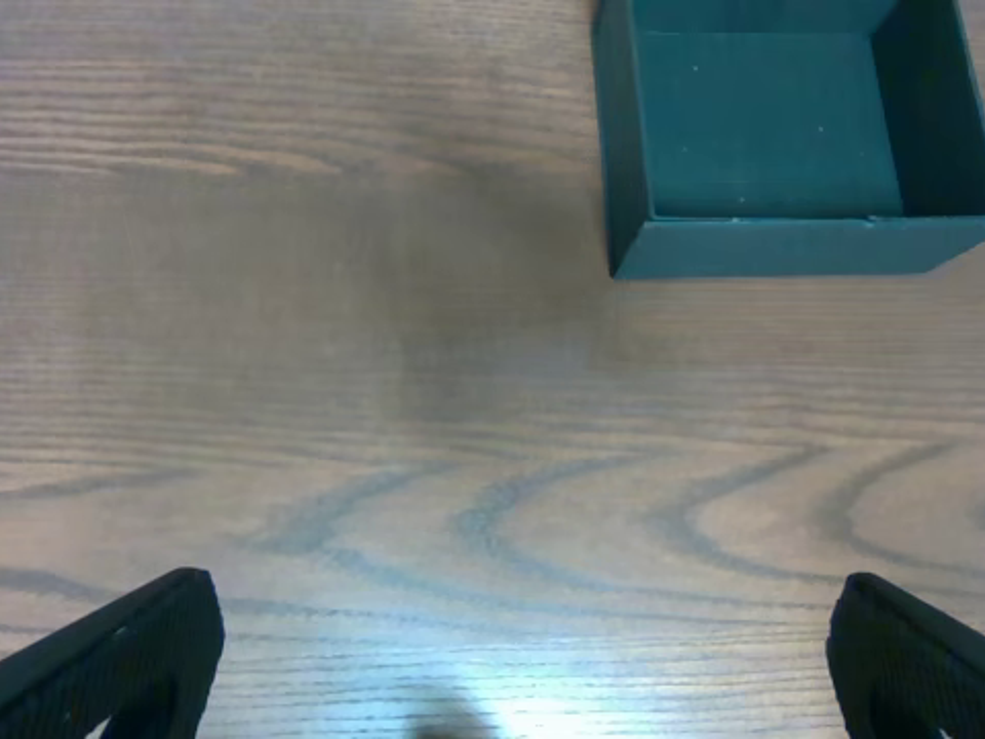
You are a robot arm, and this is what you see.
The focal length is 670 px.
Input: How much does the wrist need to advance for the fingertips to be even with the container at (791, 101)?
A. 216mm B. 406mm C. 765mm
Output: B
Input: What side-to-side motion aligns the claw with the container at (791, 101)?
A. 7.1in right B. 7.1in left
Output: A
